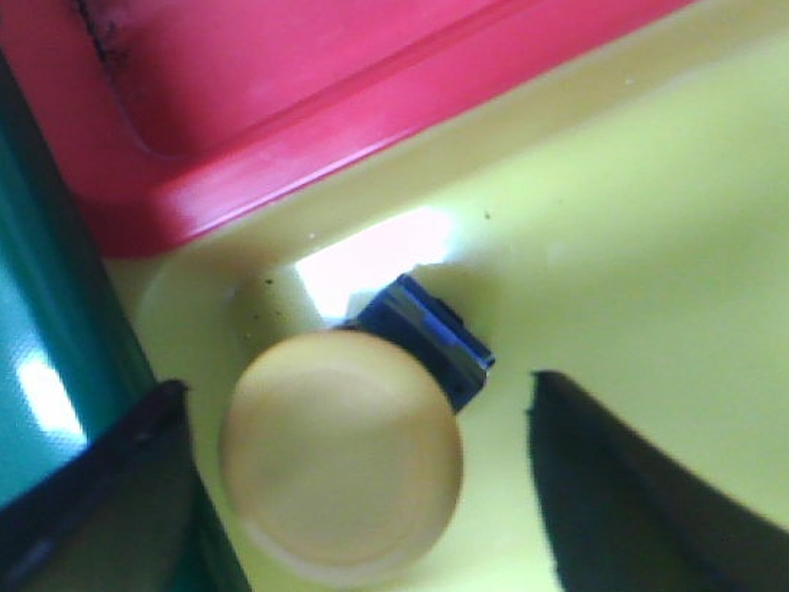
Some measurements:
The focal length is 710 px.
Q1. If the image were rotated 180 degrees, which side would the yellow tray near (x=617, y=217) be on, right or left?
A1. left

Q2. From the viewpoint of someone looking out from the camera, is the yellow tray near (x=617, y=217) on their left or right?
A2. right

